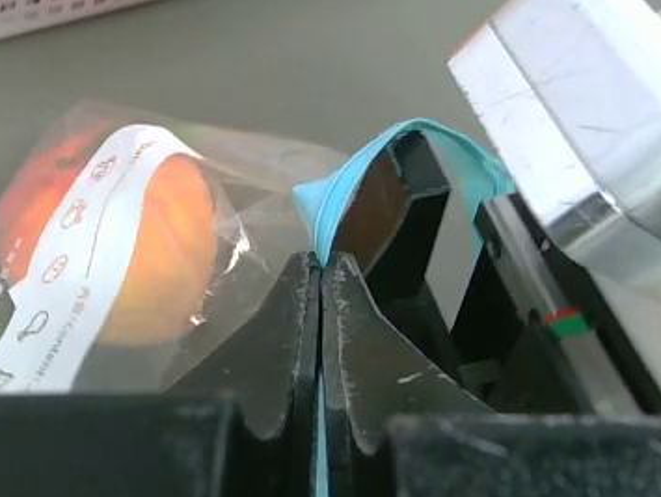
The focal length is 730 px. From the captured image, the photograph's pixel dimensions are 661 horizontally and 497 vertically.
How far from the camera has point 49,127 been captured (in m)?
0.309

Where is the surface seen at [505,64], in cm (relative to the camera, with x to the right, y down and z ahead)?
(2.8, -2.9, 11.4)

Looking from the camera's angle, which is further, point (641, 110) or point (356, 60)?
point (356, 60)

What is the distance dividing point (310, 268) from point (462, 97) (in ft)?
0.913

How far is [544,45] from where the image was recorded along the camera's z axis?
0.108m

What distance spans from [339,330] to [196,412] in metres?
0.069

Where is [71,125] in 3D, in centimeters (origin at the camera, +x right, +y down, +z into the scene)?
(-11.3, -5.4, 31.2)

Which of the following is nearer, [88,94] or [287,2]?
[88,94]

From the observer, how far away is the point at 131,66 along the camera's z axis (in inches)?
13.15

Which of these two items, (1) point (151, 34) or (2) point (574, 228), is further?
(1) point (151, 34)

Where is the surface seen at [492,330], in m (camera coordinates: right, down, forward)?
(0.042, 0.021, 0.190)

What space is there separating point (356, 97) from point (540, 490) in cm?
34.6

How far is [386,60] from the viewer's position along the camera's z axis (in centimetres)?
38.4

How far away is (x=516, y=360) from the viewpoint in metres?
0.158

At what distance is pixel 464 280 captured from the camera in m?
0.343

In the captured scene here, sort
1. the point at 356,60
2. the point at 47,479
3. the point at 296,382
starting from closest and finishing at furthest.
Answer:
the point at 47,479, the point at 296,382, the point at 356,60

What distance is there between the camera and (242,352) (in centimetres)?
9.6

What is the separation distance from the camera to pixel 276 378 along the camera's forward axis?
0.088 meters

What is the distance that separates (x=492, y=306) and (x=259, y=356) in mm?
107

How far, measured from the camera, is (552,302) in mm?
151

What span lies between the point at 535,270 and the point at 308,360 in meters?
0.078

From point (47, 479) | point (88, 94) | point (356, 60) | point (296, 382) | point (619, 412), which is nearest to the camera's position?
point (47, 479)
